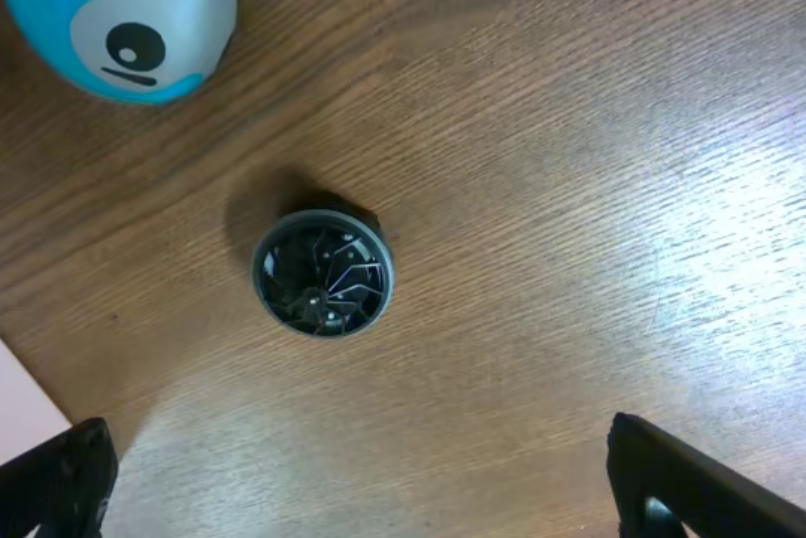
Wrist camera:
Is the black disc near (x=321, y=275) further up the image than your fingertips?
Yes.
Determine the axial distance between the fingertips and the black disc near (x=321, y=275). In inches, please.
3
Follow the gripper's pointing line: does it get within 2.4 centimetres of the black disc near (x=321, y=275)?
Yes.
